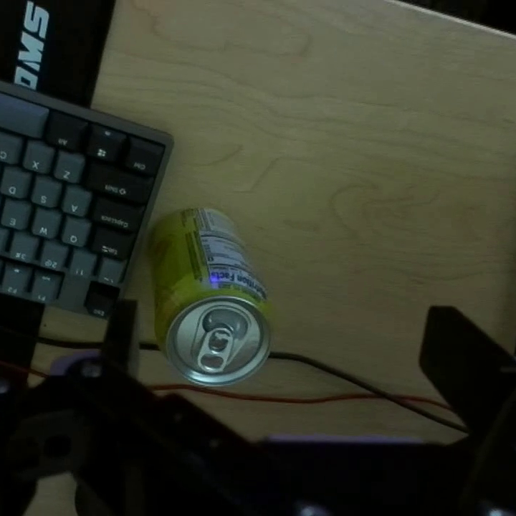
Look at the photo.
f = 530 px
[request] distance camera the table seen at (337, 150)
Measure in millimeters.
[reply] Maybe 361 mm.
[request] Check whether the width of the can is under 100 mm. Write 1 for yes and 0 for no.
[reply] 1
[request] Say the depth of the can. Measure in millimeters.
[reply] It's 269 mm away.
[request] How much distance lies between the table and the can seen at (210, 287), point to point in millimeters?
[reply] 158 mm or so.
